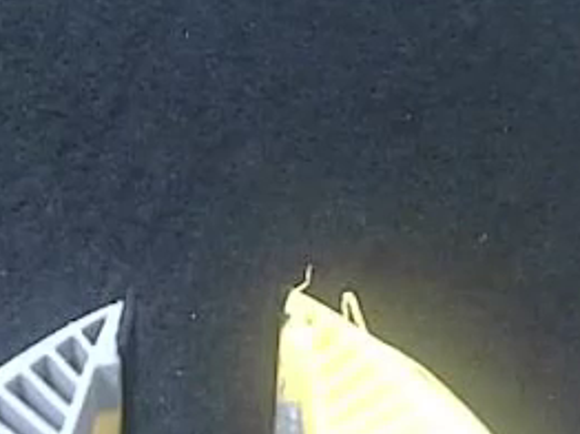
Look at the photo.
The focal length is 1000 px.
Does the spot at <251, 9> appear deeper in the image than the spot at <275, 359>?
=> yes
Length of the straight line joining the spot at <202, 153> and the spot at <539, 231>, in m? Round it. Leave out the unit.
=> 0.08
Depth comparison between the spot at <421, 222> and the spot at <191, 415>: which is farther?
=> spot at <421, 222>
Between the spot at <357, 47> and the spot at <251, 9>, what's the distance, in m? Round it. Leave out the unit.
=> 0.03
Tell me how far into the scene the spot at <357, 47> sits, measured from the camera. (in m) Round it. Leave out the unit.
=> 0.26
